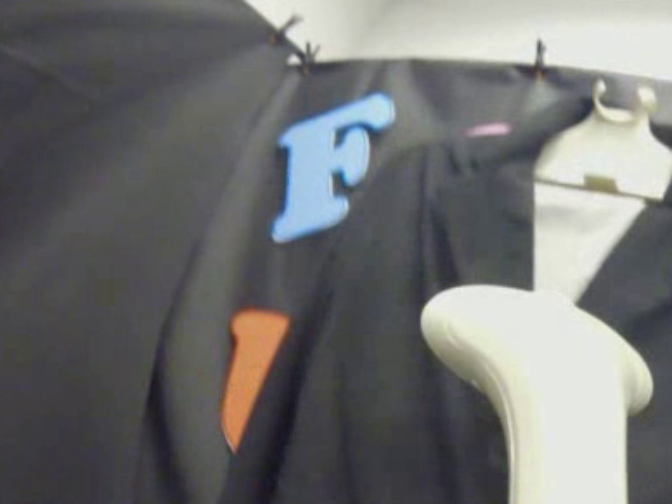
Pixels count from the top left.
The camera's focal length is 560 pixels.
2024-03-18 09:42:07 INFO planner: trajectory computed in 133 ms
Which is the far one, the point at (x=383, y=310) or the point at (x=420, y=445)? The point at (x=383, y=310).
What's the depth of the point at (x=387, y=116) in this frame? 115.2cm.
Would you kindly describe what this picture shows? Dark fabric hangs in folds with a blue letter F and a partly hidden orange shape on it, while pale plastic-looking objects, one with hooks at its top, appear on the right.
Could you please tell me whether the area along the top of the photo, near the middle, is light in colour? Yes, it is light.
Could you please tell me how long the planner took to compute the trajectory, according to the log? The trajectory was computed in 133 ms.
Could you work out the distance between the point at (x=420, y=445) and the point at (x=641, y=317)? 17.6cm.
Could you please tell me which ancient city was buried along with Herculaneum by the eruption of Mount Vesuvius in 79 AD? Pompeii
